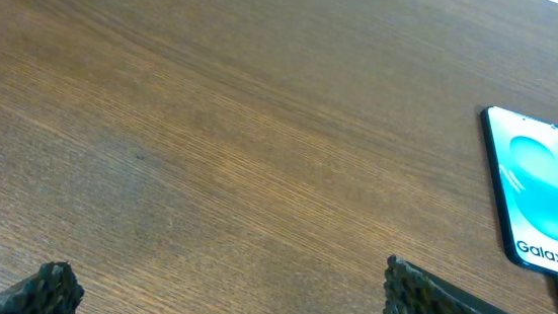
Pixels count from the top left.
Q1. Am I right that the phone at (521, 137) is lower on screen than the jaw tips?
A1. no

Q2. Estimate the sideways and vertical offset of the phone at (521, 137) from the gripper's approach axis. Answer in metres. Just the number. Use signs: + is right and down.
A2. +0.259, +0.036

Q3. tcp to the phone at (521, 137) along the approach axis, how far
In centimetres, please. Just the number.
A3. 20.4

